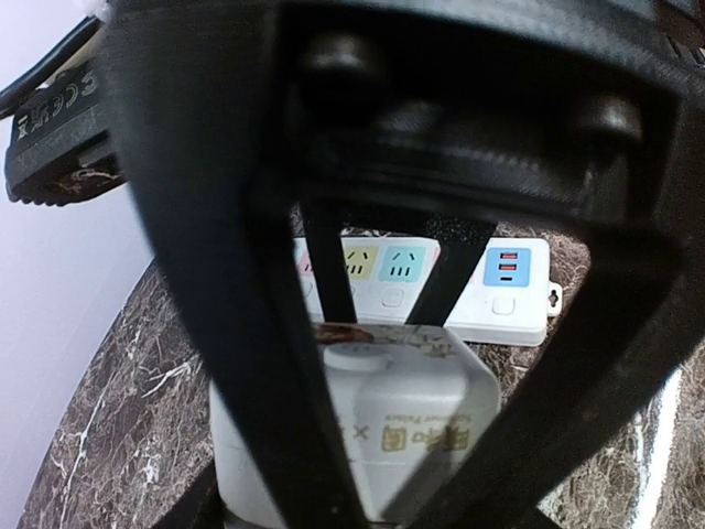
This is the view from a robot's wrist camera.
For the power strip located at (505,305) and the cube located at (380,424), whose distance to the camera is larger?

the power strip

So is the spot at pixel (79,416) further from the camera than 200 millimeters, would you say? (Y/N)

Y

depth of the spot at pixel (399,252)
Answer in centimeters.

30.7 centimeters

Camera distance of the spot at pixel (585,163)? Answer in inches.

1.2 inches

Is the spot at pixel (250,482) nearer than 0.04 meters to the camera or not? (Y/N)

N

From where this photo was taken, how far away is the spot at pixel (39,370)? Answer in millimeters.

417 millimeters

